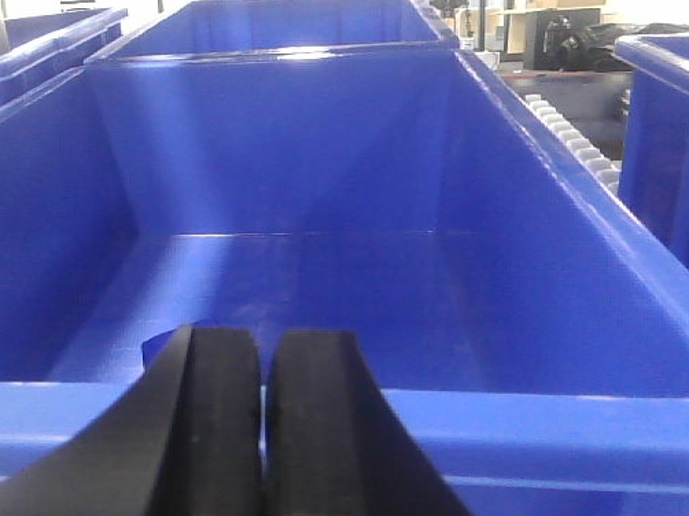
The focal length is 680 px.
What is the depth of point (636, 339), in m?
0.220
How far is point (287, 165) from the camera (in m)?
0.614
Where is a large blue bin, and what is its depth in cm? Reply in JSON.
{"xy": [354, 18], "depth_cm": 93.1}
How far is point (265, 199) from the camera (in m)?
0.630
